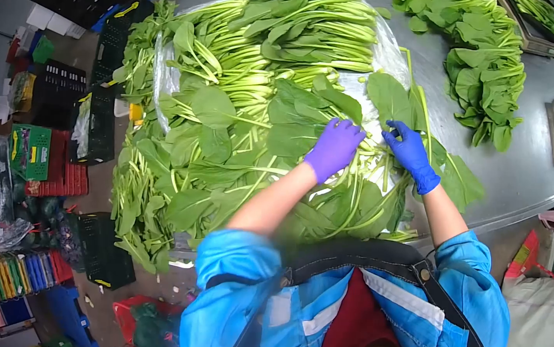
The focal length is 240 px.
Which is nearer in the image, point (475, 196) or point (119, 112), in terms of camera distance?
point (475, 196)

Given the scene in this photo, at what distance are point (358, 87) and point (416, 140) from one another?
215 mm

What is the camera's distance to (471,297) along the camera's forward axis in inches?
6.62

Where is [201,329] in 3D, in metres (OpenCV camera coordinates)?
(-0.074, 0.155, 0.193)

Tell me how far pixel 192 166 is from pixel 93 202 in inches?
84.89

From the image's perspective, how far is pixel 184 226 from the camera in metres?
0.598

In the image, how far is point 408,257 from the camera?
27.6 centimetres

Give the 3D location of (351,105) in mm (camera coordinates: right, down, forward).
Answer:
(174, -158, 524)

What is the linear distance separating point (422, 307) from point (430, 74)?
57.7 centimetres

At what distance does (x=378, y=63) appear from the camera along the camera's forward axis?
53.1 centimetres

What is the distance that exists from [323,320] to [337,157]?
0.291m

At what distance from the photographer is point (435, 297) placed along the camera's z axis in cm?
20.0

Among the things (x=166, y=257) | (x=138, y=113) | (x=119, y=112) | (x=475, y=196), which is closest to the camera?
(x=475, y=196)

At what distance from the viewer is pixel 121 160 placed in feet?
2.747

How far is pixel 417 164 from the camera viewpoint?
38.6cm

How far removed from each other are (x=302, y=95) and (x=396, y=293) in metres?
0.446

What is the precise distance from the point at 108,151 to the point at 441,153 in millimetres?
2044

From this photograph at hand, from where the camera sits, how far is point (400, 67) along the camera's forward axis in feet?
1.588

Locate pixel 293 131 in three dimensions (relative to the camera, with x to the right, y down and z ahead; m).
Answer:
(0.038, -0.095, 0.538)

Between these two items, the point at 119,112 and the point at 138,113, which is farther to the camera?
the point at 119,112

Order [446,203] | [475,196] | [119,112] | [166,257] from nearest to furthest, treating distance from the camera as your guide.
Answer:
1. [446,203]
2. [475,196]
3. [166,257]
4. [119,112]

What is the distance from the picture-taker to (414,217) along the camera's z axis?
50.0 cm

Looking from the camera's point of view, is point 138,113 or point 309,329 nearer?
point 309,329
